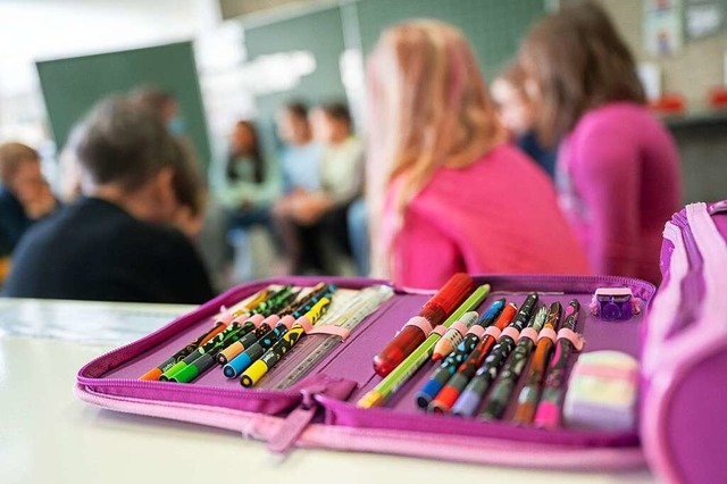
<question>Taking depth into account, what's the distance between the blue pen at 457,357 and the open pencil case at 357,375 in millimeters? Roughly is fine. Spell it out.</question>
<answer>fifty-three millimetres</answer>
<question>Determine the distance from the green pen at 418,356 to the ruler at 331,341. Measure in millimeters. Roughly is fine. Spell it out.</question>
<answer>sixty-six millimetres</answer>
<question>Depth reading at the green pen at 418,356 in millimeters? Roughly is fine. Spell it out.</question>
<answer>five hundred seventeen millimetres</answer>
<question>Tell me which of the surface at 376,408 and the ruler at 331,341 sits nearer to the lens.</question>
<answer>the surface at 376,408</answer>
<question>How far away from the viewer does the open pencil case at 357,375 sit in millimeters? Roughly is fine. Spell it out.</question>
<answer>five hundred seventeen millimetres</answer>
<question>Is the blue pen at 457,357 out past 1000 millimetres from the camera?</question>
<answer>no</answer>
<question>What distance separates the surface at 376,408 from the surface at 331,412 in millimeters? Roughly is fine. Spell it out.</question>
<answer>twenty-five millimetres</answer>
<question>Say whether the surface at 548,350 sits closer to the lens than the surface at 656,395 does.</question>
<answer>no</answer>
